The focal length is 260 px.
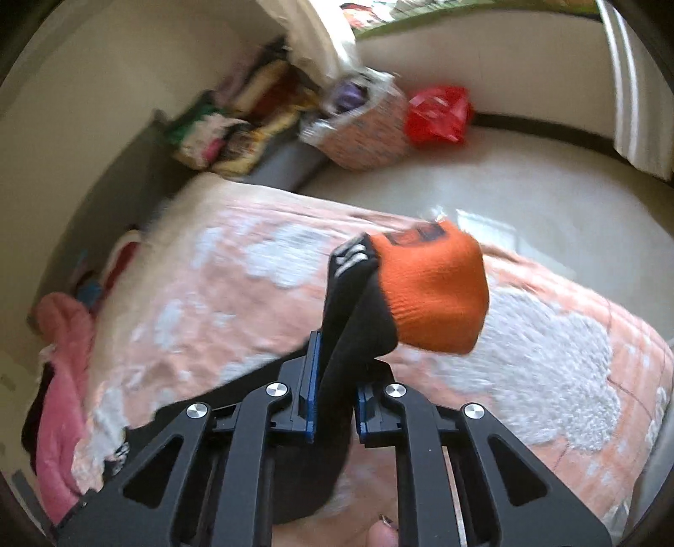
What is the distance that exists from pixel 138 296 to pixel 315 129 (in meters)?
1.04

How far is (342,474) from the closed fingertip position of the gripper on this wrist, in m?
0.09

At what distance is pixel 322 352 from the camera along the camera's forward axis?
0.318 ft

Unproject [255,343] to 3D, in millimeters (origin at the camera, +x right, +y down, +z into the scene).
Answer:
(-78, 66, 240)

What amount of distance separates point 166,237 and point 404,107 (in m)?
1.18

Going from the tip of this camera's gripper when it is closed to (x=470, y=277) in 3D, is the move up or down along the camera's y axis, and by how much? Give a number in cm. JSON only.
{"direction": "up", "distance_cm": 3.6}

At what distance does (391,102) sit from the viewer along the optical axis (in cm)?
95.4

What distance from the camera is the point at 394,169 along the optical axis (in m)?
1.16

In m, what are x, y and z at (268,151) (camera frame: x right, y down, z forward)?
(-0.374, -0.697, 1.297)

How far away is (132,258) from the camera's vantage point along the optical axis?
1187 millimetres

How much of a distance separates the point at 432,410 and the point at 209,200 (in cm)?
85.5

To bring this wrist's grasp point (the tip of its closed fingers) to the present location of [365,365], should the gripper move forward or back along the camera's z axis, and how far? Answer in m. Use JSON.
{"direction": "back", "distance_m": 0.043}

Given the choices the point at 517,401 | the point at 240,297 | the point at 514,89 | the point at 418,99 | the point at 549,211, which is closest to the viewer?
the point at 517,401

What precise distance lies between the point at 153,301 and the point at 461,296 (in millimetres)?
675

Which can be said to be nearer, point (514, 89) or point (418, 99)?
point (514, 89)

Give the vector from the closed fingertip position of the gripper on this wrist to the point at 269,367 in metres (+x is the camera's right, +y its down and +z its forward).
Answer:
(-0.057, 0.041, 0.076)

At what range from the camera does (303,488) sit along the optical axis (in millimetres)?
128

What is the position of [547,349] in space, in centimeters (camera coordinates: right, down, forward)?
(13.0, 4.5, 11.4)

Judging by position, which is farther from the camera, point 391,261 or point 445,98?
point 445,98

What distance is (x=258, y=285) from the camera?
29.6cm

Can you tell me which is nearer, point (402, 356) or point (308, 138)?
point (402, 356)

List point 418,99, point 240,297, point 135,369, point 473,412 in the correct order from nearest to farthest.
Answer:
point 473,412 < point 240,297 < point 135,369 < point 418,99

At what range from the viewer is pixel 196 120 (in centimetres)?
114.8

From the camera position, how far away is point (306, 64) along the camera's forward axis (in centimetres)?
113.9

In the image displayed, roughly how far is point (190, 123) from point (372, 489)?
1.70 meters

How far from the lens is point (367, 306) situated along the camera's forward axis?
0.269 feet

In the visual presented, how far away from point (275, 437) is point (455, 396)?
11.4cm
